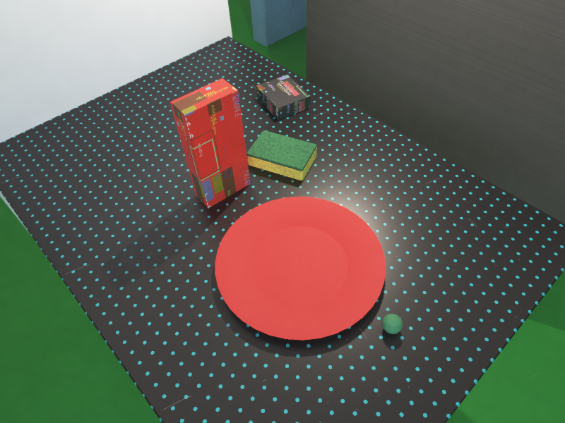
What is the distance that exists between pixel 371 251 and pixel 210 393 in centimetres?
29.3

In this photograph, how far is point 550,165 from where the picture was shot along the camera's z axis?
95.8 cm

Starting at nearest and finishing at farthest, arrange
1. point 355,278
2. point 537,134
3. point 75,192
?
1. point 355,278
2. point 75,192
3. point 537,134

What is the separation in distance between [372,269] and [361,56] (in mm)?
772

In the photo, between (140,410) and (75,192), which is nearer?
(75,192)

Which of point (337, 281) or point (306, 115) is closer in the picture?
point (337, 281)

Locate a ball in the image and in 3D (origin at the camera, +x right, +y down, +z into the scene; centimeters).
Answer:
(392, 323), at (13.9, 14.3, 55.2)

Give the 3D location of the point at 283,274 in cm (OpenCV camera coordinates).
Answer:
(0.2, 9.1, 62.7)

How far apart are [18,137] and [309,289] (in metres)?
0.661

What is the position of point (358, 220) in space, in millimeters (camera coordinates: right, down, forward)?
(117, 14, 672)

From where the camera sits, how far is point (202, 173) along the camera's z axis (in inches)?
25.99

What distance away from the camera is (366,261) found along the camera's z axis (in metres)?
0.628

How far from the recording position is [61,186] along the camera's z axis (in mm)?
764

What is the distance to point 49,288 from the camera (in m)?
1.399

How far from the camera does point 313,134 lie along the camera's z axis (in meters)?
0.831

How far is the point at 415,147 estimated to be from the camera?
2.616 feet

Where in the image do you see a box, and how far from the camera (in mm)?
(283, 96), 863 mm

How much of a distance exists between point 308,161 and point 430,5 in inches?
20.03

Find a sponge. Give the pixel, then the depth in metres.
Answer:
(282, 155), 0.753 metres

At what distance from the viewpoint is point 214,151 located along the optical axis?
25.58 inches
